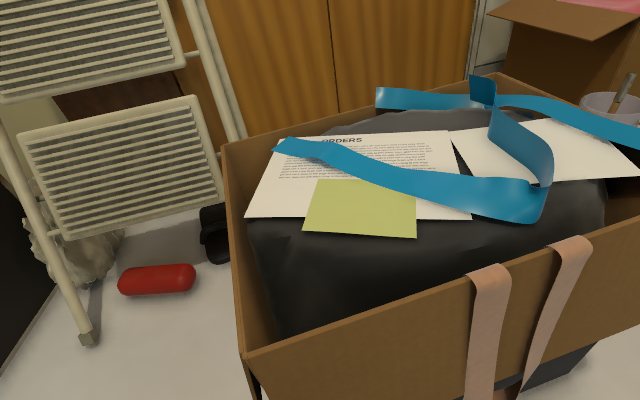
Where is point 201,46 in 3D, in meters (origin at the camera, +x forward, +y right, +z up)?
(0.549, -0.204, 0.264)

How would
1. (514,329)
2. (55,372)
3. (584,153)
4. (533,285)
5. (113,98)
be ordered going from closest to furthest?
(533,285)
(514,329)
(584,153)
(55,372)
(113,98)

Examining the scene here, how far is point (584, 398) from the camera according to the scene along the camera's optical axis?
1.560 ft

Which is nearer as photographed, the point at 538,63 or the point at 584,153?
the point at 584,153

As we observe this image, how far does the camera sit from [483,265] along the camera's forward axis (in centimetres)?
25.8

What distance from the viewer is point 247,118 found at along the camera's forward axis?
836 mm

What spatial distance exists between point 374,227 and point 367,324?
0.090 metres

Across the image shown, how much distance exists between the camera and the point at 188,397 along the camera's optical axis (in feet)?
1.817

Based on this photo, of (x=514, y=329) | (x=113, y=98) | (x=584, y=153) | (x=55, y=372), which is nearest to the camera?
(x=514, y=329)

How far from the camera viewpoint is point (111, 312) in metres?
0.710

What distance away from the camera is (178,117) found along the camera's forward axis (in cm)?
55.3

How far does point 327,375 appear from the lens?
0.760 feet

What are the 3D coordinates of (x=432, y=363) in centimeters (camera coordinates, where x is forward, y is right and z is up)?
(26.1, 9.2, -13.4)

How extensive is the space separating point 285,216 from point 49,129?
1.632ft

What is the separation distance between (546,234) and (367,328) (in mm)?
181

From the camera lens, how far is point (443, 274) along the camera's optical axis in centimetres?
25.2

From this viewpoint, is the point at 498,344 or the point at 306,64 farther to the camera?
the point at 306,64

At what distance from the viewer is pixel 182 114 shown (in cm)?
55.9

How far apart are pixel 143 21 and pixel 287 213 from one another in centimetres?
44.9

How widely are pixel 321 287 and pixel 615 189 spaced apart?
1.125 feet

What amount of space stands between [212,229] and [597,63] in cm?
90.1

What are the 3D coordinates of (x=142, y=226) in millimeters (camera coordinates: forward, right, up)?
(921, -513, -77)

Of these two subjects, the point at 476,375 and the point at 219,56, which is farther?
the point at 219,56
